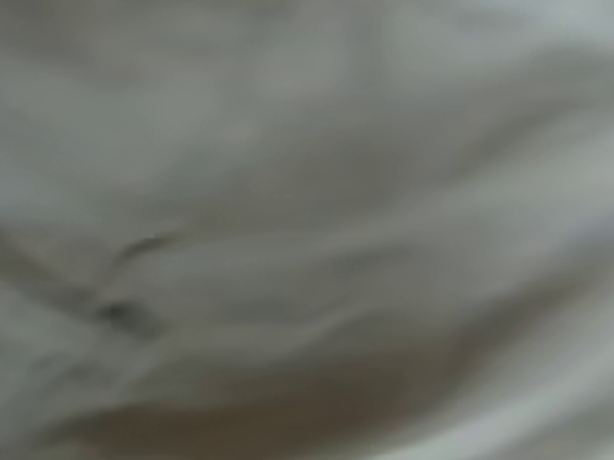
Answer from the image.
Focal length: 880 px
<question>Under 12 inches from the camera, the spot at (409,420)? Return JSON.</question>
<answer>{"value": true}</answer>
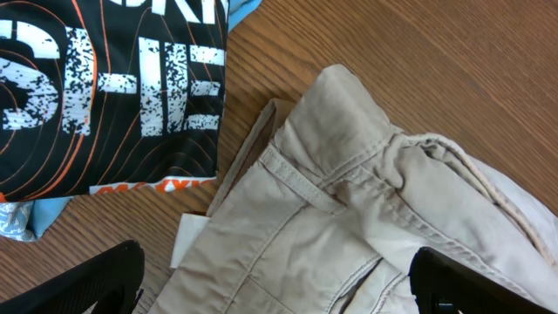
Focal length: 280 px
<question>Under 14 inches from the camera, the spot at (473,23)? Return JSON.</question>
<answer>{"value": true}</answer>
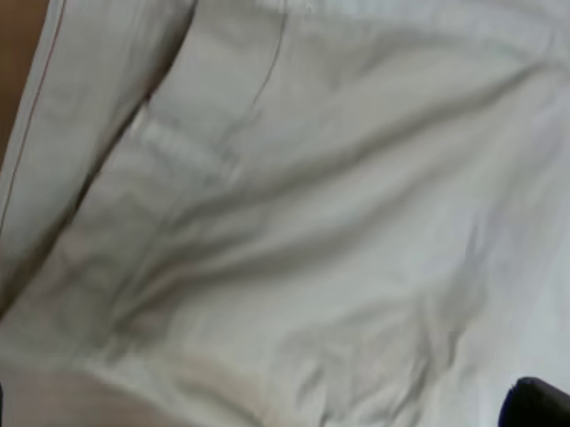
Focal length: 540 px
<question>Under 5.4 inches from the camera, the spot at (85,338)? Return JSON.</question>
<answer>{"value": false}</answer>
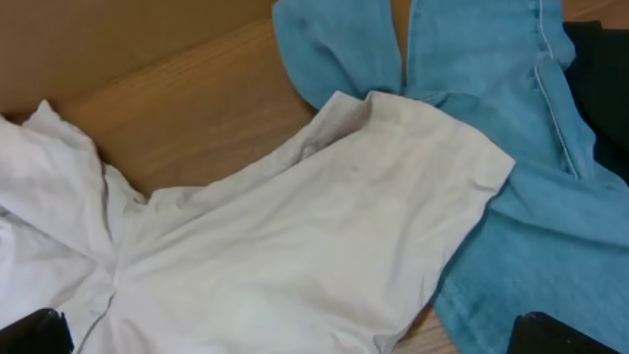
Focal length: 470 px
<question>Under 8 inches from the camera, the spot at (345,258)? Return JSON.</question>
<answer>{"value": false}</answer>
